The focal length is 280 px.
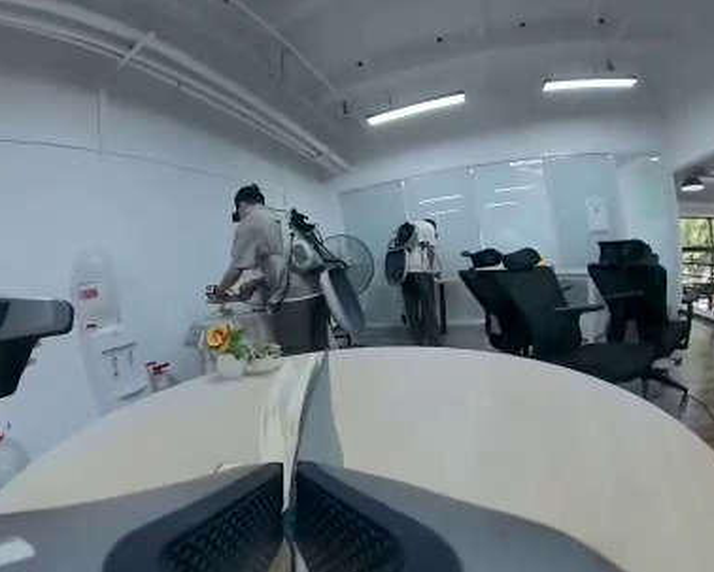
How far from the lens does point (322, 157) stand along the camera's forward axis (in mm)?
4018

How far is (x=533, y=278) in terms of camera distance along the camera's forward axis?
1745 millimetres

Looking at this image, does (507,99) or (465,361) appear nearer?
(465,361)

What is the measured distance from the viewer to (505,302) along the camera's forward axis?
6.500 ft

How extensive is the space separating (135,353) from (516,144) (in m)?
5.224

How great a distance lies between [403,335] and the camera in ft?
13.432

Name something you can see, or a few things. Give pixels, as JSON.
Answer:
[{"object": "cover", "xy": [305, 397]}]

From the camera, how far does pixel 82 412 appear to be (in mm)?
1170

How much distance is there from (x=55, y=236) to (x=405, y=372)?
6.843 ft

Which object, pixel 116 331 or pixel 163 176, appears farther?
pixel 163 176

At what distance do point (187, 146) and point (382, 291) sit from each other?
3.484 meters

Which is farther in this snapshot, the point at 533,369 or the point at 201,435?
the point at 533,369

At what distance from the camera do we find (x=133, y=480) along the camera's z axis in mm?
241

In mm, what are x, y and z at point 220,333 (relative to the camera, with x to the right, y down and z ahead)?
(-325, 109, 617)

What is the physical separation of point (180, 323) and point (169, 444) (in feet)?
6.665

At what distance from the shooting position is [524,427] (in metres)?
0.351

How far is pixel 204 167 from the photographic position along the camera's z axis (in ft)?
8.047

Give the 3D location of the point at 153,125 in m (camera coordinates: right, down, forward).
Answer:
(-1.646, -1.455, 1.916)
